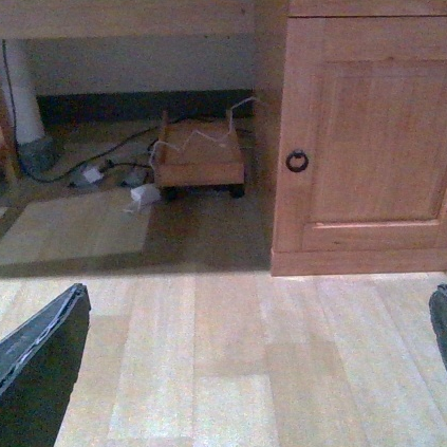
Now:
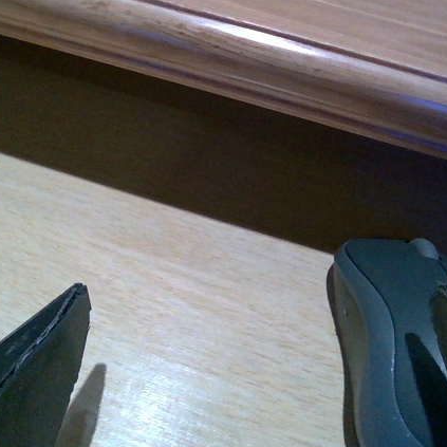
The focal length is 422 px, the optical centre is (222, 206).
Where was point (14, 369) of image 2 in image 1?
on the gripper
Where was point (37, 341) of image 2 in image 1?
on the gripper
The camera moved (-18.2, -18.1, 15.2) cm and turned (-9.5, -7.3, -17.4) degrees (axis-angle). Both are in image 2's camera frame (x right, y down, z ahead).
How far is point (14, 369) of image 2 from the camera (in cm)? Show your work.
Match in image 1: it moves with the camera, so can't triangulate
Depth: about 7.1 cm
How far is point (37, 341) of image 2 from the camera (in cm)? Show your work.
Match in image 1: it moves with the camera, so can't triangulate
Depth: about 7.8 cm
